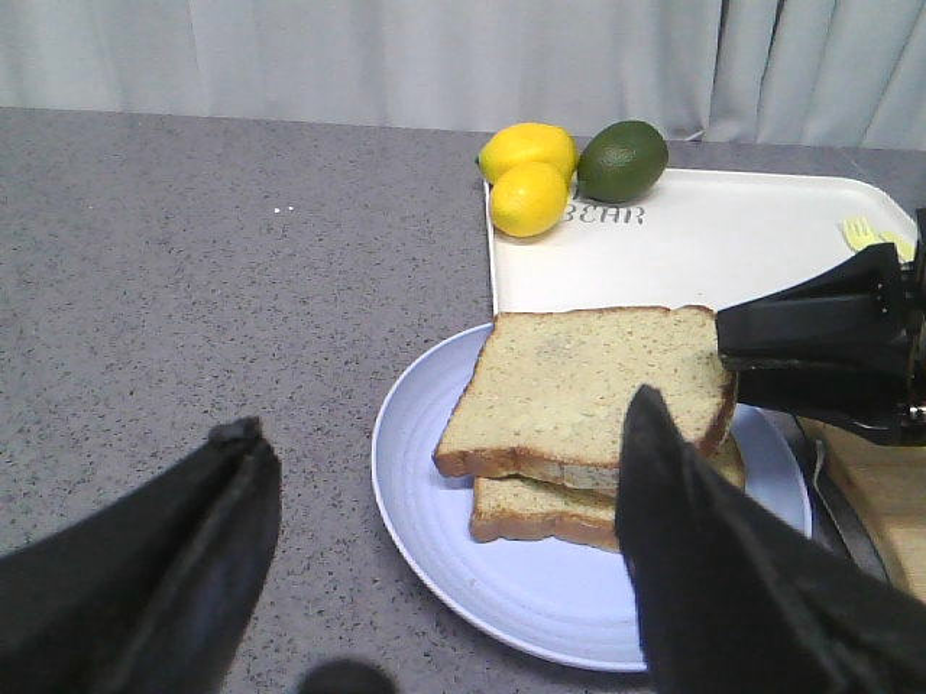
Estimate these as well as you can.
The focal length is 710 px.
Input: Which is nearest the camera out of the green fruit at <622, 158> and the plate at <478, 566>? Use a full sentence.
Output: Of the two, the green fruit at <622, 158> and the plate at <478, 566>, the one nearest the camera is the plate.
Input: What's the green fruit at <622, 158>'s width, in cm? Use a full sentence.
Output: The real width of the green fruit at <622, 158> is roughly 7.6 centimeters.
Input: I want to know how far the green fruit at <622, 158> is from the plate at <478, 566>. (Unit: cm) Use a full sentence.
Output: The direct distance between the green fruit at <622, 158> and the plate at <478, 566> works out to 38.5 centimeters.
